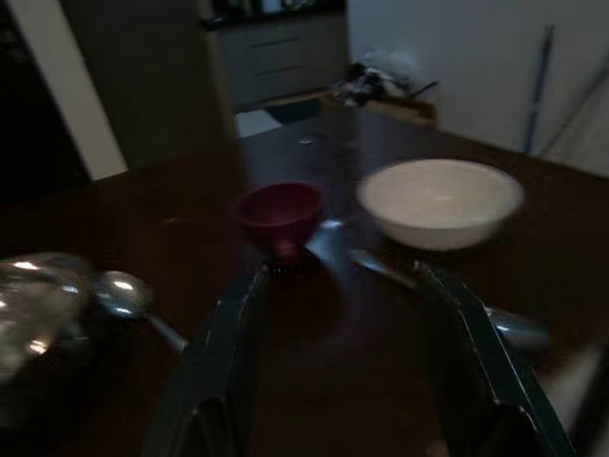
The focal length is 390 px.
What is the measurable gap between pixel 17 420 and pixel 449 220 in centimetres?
43.5

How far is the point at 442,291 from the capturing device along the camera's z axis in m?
0.09

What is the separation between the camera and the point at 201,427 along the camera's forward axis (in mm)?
64

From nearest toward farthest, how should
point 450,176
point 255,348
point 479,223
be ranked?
point 255,348 < point 479,223 < point 450,176

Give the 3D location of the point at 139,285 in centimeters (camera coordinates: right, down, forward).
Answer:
(-17.7, 6.1, 40.9)

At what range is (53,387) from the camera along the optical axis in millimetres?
284

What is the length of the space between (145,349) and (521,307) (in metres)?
0.33

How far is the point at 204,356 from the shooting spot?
73mm

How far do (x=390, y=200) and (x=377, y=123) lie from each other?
1.302ft

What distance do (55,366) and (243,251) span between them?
226 millimetres

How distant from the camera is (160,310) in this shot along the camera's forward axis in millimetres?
395

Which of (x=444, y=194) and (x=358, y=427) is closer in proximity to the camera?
(x=358, y=427)

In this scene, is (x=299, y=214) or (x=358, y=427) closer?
(x=358, y=427)

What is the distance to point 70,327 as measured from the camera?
0.28 meters

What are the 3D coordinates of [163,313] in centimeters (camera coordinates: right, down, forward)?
(-14.5, 8.7, 39.0)

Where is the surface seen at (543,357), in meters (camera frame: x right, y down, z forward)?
(0.175, 0.097, 0.287)

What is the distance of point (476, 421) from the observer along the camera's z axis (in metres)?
0.07

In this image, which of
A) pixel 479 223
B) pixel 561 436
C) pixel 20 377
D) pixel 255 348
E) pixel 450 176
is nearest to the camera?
pixel 561 436

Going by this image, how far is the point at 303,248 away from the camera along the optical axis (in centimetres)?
40.8

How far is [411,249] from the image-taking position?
0.42 m

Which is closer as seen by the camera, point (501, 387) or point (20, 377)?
point (501, 387)

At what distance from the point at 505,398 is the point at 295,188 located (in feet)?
1.28

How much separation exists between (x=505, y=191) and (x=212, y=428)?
413 mm
